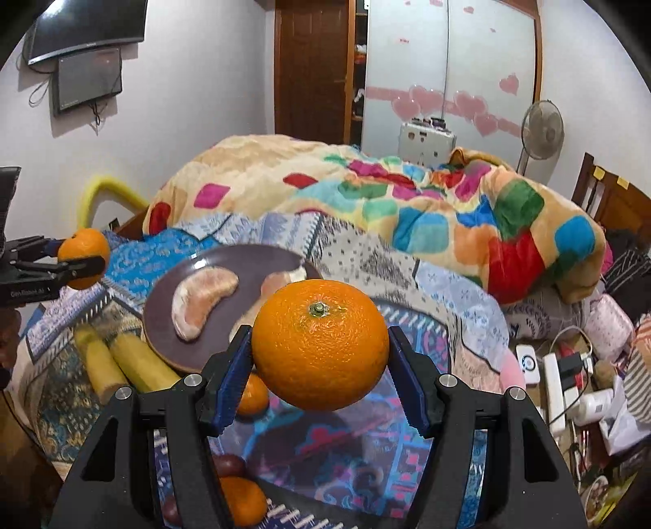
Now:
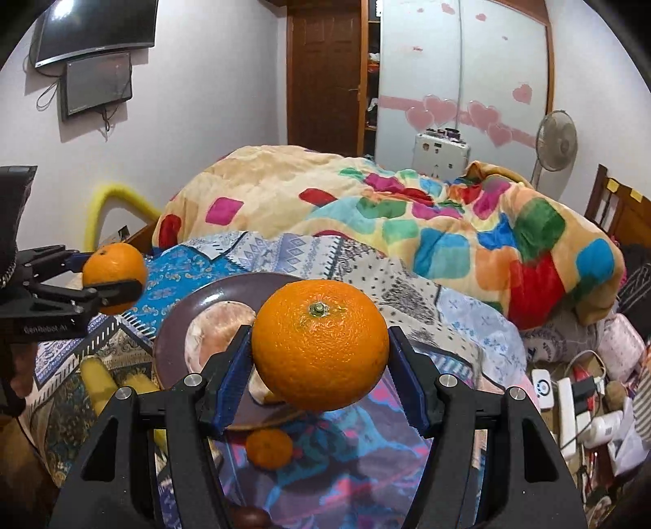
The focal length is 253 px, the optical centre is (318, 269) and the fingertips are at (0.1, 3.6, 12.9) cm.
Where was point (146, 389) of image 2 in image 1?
[135, 344]
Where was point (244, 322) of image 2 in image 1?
[227, 285]
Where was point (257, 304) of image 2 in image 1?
[240, 271]
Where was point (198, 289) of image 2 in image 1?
[185, 260]
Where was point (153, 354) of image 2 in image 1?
[142, 318]
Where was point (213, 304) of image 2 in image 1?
[199, 271]
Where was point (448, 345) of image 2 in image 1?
[420, 305]
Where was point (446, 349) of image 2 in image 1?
[418, 307]
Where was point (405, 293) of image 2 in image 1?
[381, 262]
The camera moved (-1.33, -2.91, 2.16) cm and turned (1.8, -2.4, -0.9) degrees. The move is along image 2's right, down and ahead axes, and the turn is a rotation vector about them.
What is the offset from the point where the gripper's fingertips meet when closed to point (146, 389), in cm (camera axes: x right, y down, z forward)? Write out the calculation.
In image 1: (135, 344)
Lens distortion: too large to triangulate
Depth: about 15.1 cm
Right of the camera: about -13.9 cm
Down from the camera: about 9.7 cm
Offset = (right, down, depth) - fingertips = (-13.9, 9.7, 15.1) - (0.1, 3.6, 12.9) = (-14.0, 6.1, 2.2) cm
Would the fingertips close on that exact spot? no
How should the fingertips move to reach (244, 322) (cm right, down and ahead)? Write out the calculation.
In image 1: (227, 285)
Lens distortion: small
Without the rotation = (227, 285) rotated by (-1.8, 2.4, 0.9) degrees = (238, 291)
Disparity in y = 291 - 322 = -31 px
Pixels from centre = 291 - 269 = 22 px
Depth = (focal length * move down - pixels from centre * move ahead) / disparity = (253 * (-2.91) - 22 * 2.16) / (-31) = (-736.23 - 47.52) / (-31) = -783.75 / (-31) = 25.3 cm
Right of the camera: about -7.7 cm
Down from the camera: about 5.5 cm
Offset = (right, down, depth) - fingertips = (-7.7, 5.5, 25.3) - (0.1, 3.6, 12.9) = (-7.8, 1.9, 12.4) cm
Would the fingertips close on that exact spot? no
